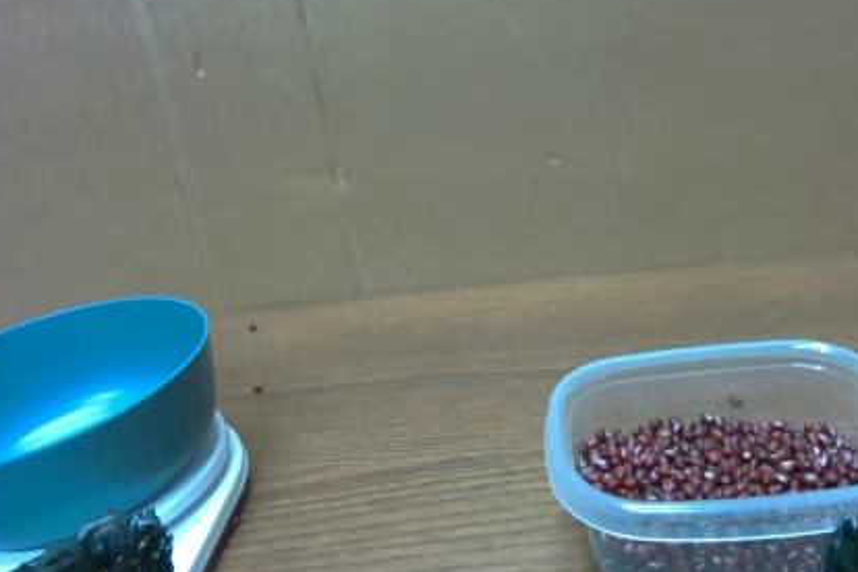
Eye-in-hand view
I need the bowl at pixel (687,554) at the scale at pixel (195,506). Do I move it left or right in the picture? left
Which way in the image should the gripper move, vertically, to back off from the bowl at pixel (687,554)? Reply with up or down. up
